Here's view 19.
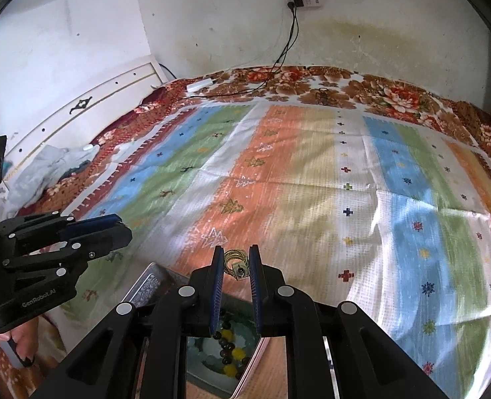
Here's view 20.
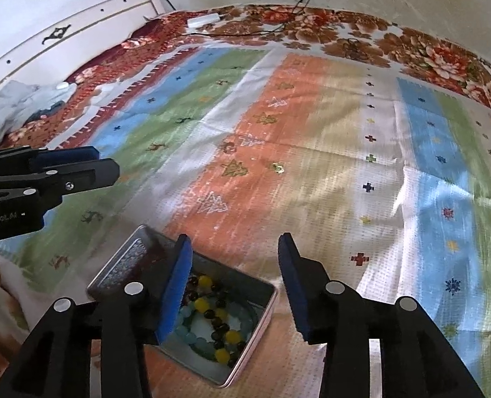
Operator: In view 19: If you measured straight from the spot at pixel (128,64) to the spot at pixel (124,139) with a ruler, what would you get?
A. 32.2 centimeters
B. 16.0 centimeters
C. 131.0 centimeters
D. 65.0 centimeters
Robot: D
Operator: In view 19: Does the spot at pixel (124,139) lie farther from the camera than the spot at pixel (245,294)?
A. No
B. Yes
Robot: B
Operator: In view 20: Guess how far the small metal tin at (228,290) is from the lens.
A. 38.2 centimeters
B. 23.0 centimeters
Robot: B
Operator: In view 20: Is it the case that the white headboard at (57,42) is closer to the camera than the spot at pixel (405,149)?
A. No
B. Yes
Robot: A
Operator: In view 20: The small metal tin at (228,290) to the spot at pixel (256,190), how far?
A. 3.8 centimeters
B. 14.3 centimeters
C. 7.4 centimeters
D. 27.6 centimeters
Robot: B
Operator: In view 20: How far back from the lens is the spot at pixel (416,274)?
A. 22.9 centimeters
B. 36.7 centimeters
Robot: A
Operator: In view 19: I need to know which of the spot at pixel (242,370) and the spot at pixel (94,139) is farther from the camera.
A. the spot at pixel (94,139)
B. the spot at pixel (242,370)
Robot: A
